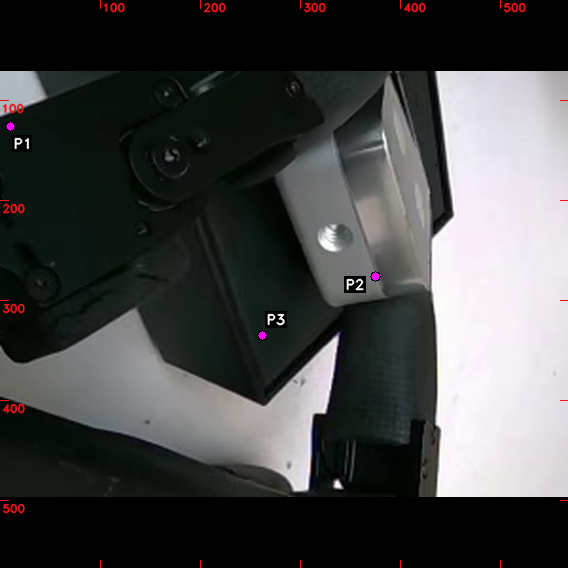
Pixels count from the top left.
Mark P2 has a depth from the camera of 15 cm.
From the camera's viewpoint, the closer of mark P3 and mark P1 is mark P1.
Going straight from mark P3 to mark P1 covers 10 cm.
